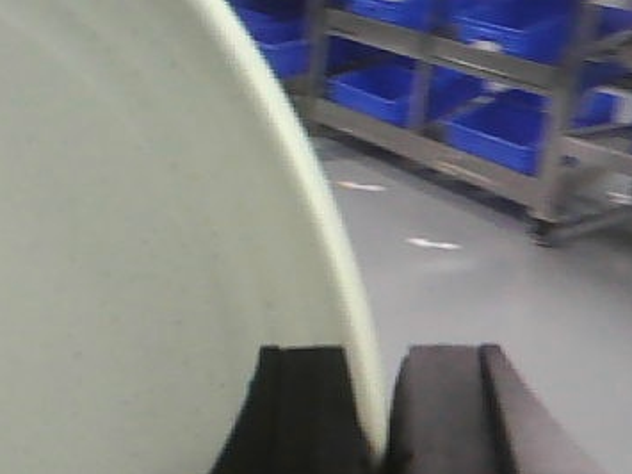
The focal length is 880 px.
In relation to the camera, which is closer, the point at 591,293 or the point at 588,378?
the point at 588,378

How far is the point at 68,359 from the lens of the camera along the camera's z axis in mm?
151

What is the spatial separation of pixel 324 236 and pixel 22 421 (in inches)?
2.71

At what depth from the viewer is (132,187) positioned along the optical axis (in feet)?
0.47

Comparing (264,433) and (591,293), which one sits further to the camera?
(591,293)

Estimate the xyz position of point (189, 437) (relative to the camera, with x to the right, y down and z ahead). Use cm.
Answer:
(-1.9, 3.1, 14.1)

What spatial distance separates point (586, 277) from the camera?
2642 millimetres

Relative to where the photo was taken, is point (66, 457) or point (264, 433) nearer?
point (264, 433)

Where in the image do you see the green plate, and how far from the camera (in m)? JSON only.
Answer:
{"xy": [43, 269], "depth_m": 0.152}

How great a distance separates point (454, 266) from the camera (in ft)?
8.69

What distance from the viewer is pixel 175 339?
14.1 centimetres

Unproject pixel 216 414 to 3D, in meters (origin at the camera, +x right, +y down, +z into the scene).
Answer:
(-0.015, 0.027, 0.138)

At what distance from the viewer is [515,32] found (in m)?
2.84

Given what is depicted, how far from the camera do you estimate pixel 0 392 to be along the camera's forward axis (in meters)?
0.16

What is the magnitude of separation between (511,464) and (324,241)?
0.04 m

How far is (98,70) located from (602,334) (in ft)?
7.67

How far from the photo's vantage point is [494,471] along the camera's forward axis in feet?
0.30

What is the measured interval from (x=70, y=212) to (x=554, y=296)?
2.47m
